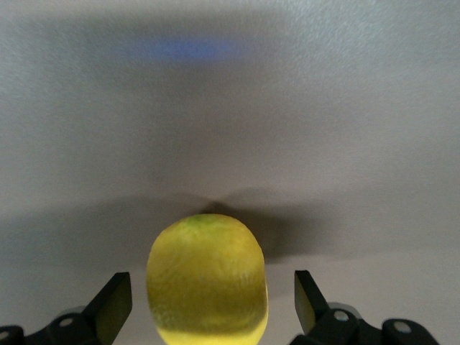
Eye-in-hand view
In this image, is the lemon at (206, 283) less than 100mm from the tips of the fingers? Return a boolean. True
